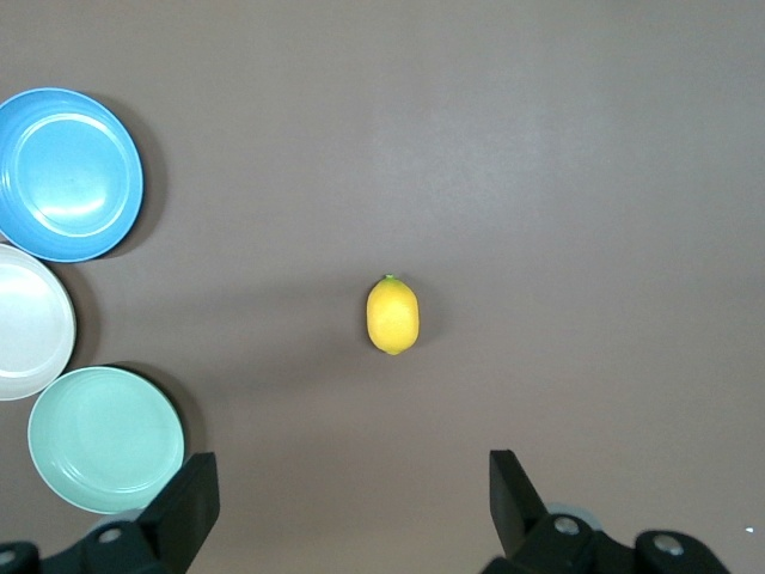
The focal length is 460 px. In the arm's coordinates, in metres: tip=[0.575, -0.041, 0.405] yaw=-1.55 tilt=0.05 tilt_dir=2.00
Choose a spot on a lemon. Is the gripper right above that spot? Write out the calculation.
Lemon: at (391, 304)
Going straight down, the gripper lands at: (387, 299)
Error right in the picture ≈ 0.004 m
Error up in the picture ≈ -0.005 m
Picture right, in the arm's axes = (cos(yaw), sin(yaw)) = (cos(-1.55), sin(-1.55)) = (0.021, -1.000)
Picture up, in the arm's axes = (-sin(yaw), cos(yaw)) = (1.000, 0.021)
Move = error right × picture right + error up × picture up = 0.004 × (0.021, -1.000) + (-0.005) × (1.000, 0.021) = (-0.005, -0.004) m
New position = tip + move = (0.575, -0.041) + (-0.005, -0.004) = (0.570, -0.045) m
Length of the move = √((-0.005)² + (-0.004)²) = 0.006 m
Lined up (within 0.02 m)? 0.006 < 0.02, so yes
